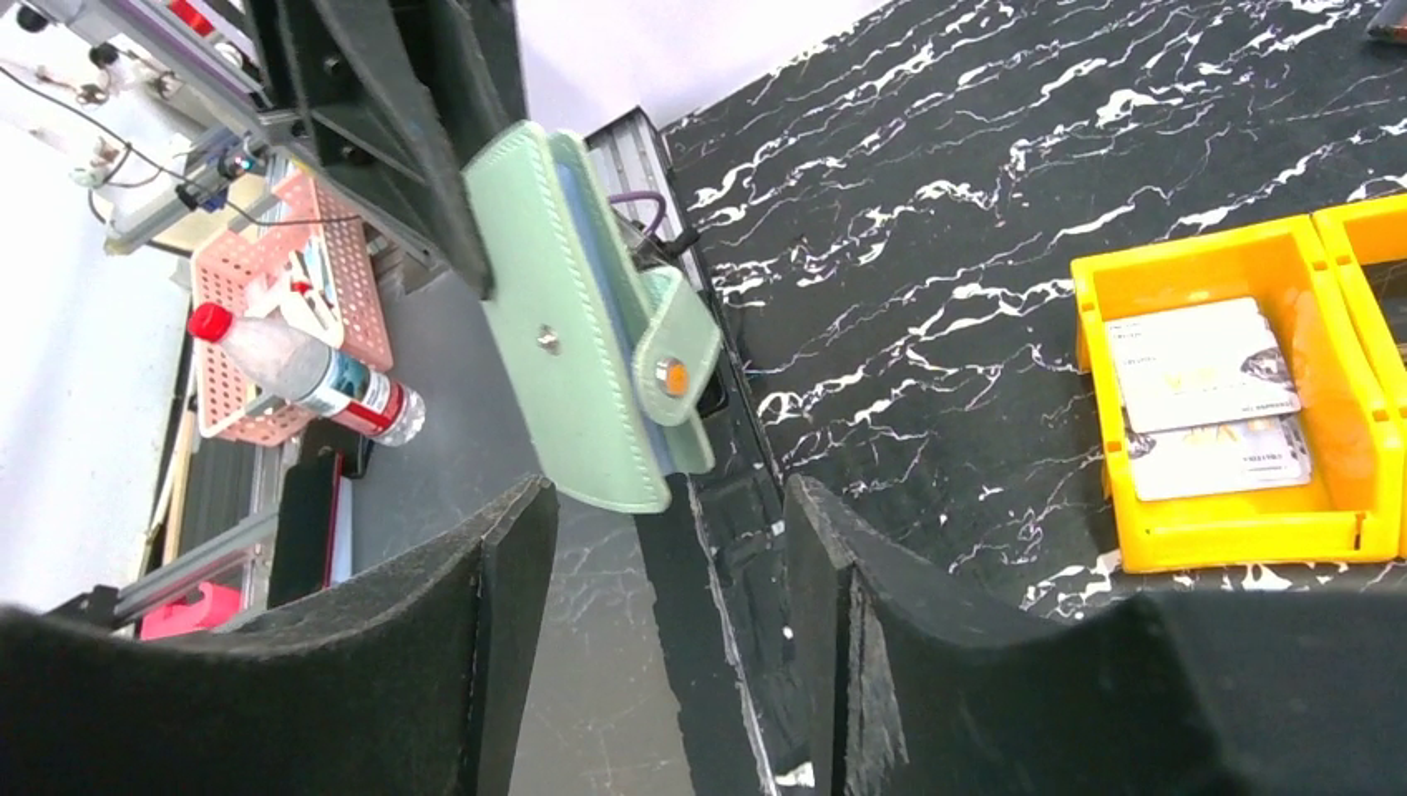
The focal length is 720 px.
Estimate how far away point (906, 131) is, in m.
0.64
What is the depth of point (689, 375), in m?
0.19
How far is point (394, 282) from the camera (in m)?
0.89
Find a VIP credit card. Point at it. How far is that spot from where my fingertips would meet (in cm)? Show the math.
Where the fingertips would meet: pixel (666, 490), depth ~ 14.9 cm
VIP credit card: pixel (1248, 455), depth ~ 41.5 cm
Ahead = object depth - fingertip depth = 41.5 - 14.9 = 26.6 cm
Right of the fingertips ~ 32.5 cm
Down from the fingertips ~ 1.1 cm
Distance = sqrt(ahead**2 + right**2 + down**2) = sqrt(26.6**2 + 32.5**2 + 1.1**2) = 42.0 cm
